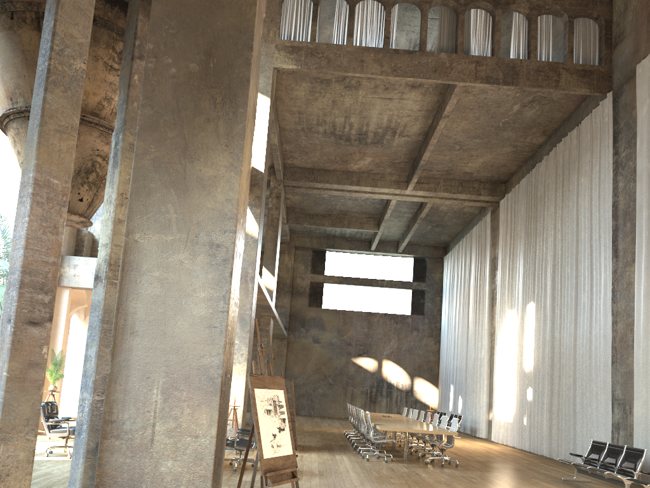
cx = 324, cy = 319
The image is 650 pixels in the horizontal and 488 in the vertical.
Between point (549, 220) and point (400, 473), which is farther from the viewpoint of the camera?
point (549, 220)

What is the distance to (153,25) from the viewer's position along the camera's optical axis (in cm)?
575

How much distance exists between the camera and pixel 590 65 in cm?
1321

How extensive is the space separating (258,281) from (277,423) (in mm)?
8089

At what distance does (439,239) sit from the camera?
93.1ft

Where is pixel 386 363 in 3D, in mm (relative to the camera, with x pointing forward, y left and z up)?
(29035, -3188, -2268)

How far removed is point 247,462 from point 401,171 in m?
13.3

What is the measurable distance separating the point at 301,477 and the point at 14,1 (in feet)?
25.4

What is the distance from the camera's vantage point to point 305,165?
20127mm

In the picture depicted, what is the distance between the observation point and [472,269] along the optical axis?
23490mm

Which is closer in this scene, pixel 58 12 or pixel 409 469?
pixel 58 12

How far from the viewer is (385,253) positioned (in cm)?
2945

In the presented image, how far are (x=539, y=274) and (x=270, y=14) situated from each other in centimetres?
1004

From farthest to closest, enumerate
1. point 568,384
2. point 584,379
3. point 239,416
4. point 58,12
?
point 568,384
point 584,379
point 239,416
point 58,12

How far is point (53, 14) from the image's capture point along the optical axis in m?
4.95

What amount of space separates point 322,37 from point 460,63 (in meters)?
8.19

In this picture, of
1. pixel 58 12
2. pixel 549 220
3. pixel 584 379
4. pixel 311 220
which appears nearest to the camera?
pixel 58 12

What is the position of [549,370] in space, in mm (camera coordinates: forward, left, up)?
(14906, -5996, -1368)

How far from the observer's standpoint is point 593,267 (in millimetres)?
13148

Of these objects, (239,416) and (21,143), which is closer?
(21,143)

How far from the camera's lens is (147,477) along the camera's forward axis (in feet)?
17.1

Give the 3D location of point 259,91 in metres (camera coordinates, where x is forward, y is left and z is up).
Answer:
(12.95, 1.51, 5.28)

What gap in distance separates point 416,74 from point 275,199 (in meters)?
8.23
